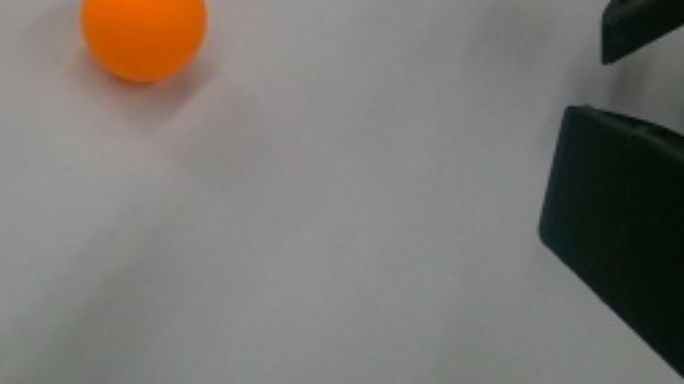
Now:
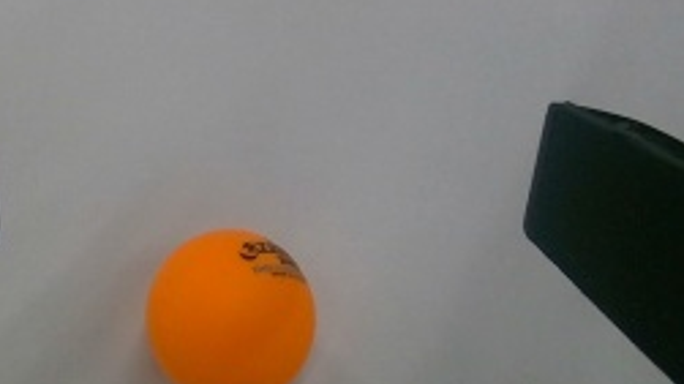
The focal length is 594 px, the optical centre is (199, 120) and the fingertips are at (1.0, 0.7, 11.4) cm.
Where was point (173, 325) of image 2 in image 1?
[101, 16]
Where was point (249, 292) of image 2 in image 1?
out of view
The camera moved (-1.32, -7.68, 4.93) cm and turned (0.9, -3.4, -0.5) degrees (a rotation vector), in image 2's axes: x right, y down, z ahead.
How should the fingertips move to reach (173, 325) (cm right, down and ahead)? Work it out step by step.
Match in image 1: (101, 16)
Lens distortion: small
Without the rotation = (101, 16) rotated by (-0.9, 3.4, 0.5) degrees = (138, 26)
Disparity in y = 26 − 325 = -299 px
Pixels from centre = 26 − 120 = -94 px
Depth = (focal length × move down − pixels from centre × move ahead) / disparity = (594 × (-7.68) − (-94) × 4.93) / (-299) = (-4561.92 − (-463.42)) / (-299) = -4098.5 / (-299) = 13.7 cm
Right of the camera = (x − centre x) × depth / focal length = (173 − 199) × 13.7 / 594 = -0.6 cm
Down from the camera = (y − centre y) × depth / focal length = (325 − 120) × 13.7 / 594 = 4.7 cm
Offset = (right, down, depth) − fingertips = (-0.6, 4.7, 13.7) − (1.0, 0.7, 11.4) = (-1.6, 4.0, 2.3) cm
Between the fingers? no
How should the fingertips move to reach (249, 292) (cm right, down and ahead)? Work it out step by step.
Match in image 1: out of view, so can't triangulate
Depth ≈ 12.9 cm
Right of the camera = (x − centre x) × depth / focal length = (249 − 199) × 12.9 / 594 = 1.1 cm
Down from the camera = (y − centre y) × depth / focal length = (292 − 120) × 12.9 / 594 = 3.7 cm
Offset = (right, down, depth) − fingertips = (1.1, 3.7, 12.9) − (1.0, 0.7, 11.4) = (0.1, 3.0, 1.5) cm
Between the fingers? no
